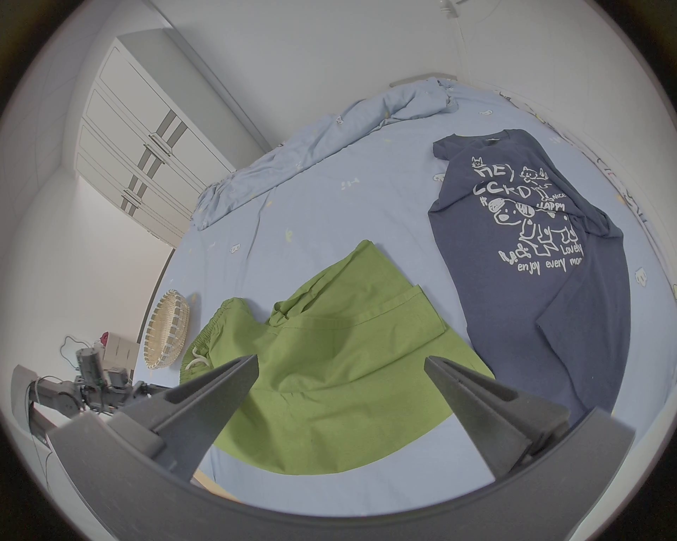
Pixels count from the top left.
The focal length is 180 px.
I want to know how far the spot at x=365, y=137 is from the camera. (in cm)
Around 54.8 cm.
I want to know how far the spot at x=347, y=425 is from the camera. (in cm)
Around 18.2 cm.
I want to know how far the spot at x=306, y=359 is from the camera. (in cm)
Around 21.4 cm.
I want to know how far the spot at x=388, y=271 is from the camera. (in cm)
Around 26.3 cm.
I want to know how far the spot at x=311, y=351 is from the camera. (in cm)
Around 21.6 cm.
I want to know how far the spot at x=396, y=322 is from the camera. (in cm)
Around 21.9 cm.
